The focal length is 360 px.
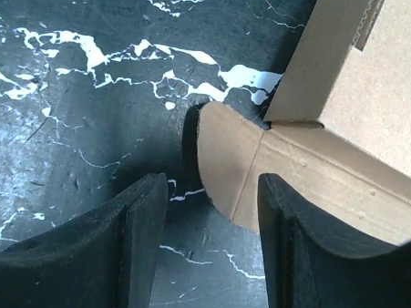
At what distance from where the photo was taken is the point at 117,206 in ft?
0.34

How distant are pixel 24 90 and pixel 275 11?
0.12m

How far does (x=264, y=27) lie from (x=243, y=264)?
11.7 centimetres

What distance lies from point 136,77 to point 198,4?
44 millimetres

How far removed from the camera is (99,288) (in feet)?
0.26

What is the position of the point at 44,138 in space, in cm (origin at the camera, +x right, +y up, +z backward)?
(-6.7, 0.6, -15.4)

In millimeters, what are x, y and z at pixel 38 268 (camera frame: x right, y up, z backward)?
(-24, -17, -55)

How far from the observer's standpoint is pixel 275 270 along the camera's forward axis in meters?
0.10

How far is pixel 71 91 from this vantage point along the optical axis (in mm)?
154

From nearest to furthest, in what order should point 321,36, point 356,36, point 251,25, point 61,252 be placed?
point 61,252 → point 356,36 → point 321,36 → point 251,25

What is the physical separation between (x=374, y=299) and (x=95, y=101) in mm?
138

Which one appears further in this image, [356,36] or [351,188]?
[351,188]

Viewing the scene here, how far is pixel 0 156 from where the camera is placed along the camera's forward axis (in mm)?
151

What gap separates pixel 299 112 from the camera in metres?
0.14

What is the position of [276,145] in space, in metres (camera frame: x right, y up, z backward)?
(0.033, 0.004, -0.164)

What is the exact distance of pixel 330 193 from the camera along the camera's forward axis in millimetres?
164

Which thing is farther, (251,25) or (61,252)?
(251,25)

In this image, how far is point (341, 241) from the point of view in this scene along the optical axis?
71 mm

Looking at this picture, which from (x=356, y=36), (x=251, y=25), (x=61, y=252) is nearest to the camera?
(x=61, y=252)

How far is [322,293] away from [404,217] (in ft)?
0.42

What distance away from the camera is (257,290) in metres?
0.18

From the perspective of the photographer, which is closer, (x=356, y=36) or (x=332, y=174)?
(x=356, y=36)

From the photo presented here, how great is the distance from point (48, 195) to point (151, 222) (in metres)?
0.06
